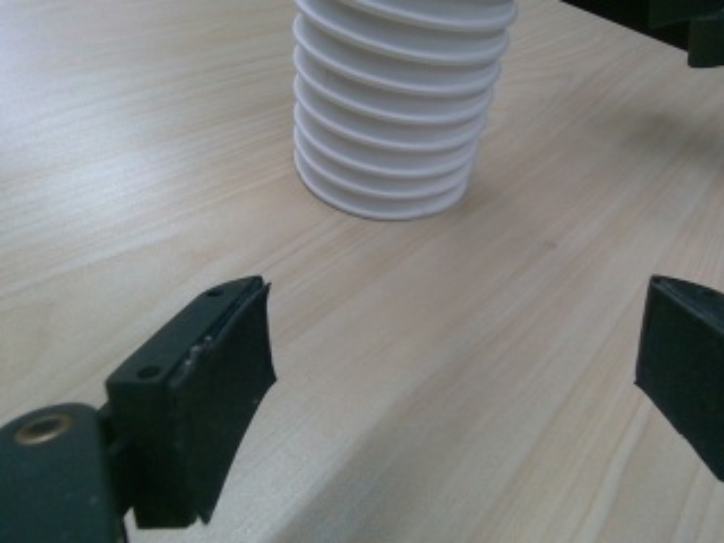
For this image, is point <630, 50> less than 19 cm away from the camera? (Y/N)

N

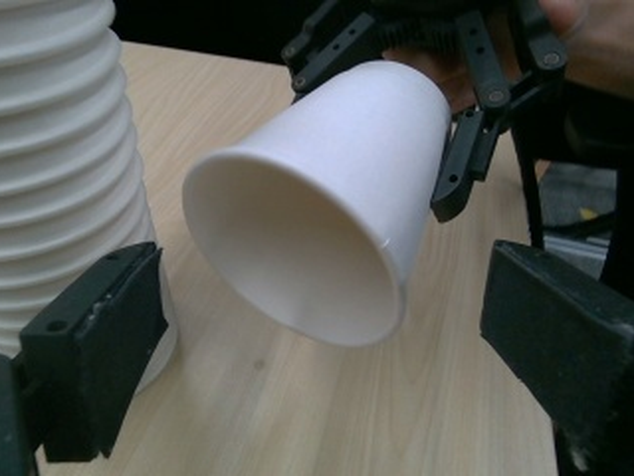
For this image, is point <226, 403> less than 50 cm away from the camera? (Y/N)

Y

